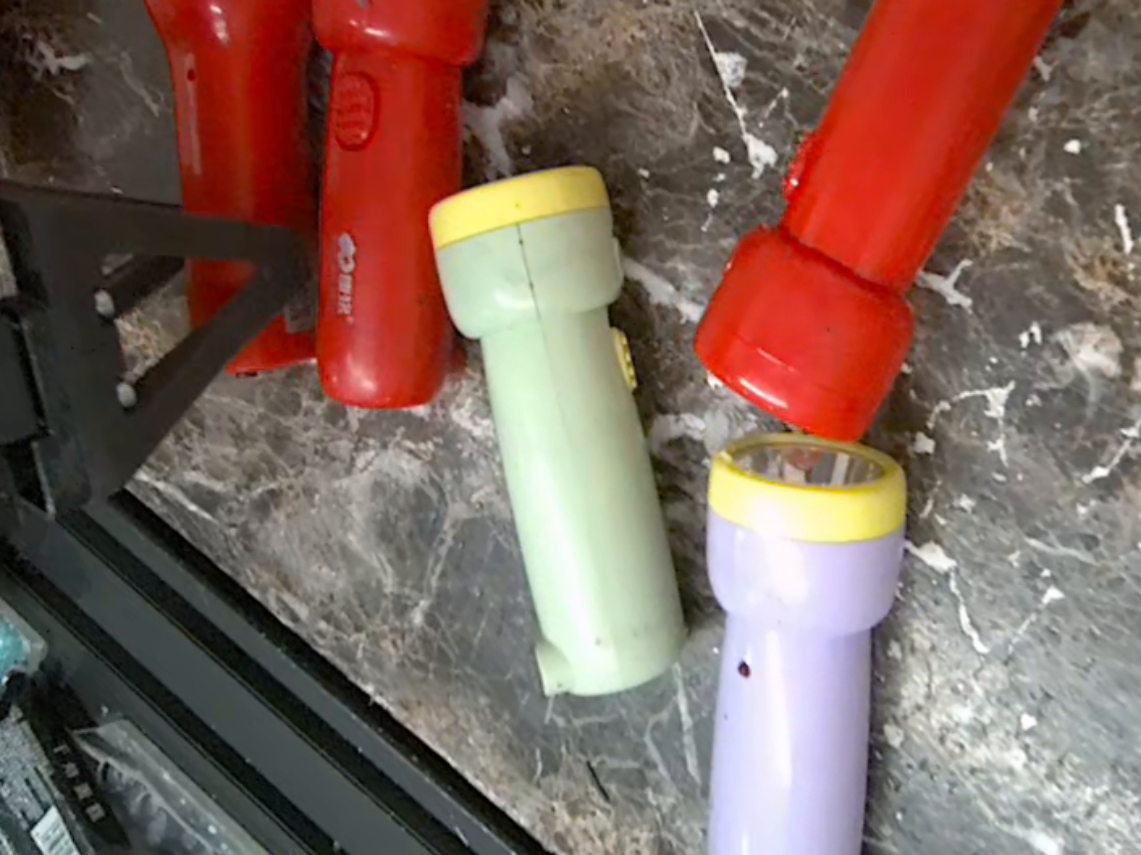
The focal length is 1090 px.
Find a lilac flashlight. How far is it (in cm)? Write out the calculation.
Pixel: (786, 716)
Endpoints: (712, 726), (871, 730)
Apparent size = sqrt((871 - 712)**2 + (730 - 726)**2) = 159 px
True size ~ 3.6 cm
Depth = focal length * true size / apparent size = 1090 * 3.6 / 159 = 24.7 cm
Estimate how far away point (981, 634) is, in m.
0.262
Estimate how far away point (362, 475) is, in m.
0.329
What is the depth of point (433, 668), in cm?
32.3
